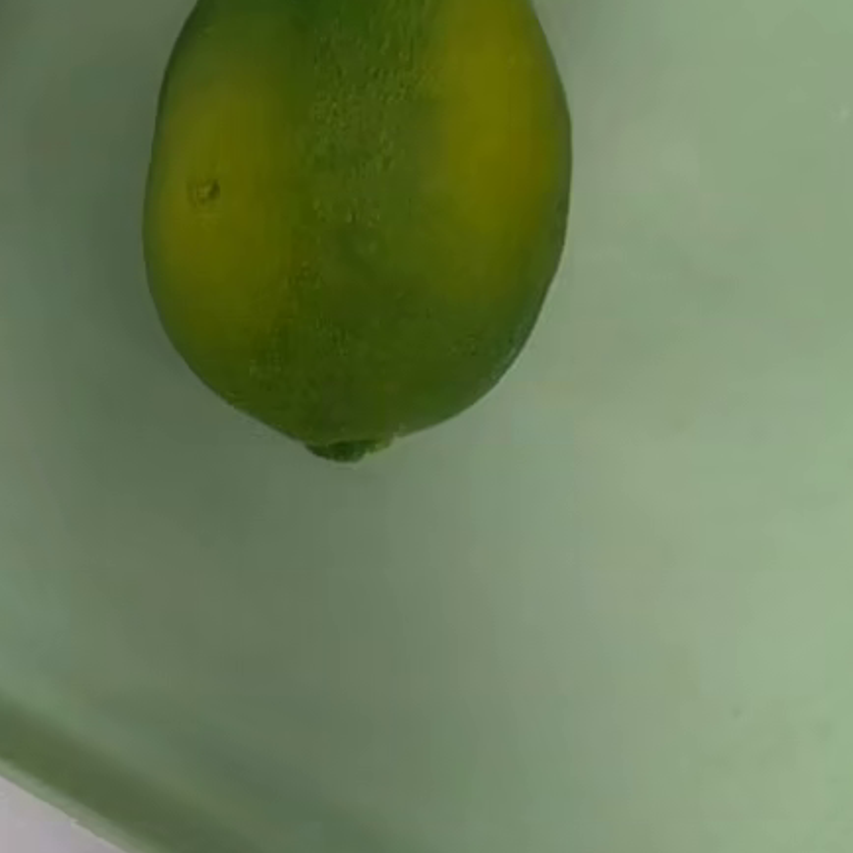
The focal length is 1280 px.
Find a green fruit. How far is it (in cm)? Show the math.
Position in the image: (358, 175)
Endpoints: (154, 139), (568, 198)
Apparent span = √((568 − 154)² + (198 − 139)²) = 418 px
True span ≈ 5.9 cm
Depth = focal length × true span ÷ apparent span = 1280 × 5.9 ÷ 418 = 18.1 cm
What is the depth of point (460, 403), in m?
0.184
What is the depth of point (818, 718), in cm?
23.5
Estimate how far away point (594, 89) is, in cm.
23.0
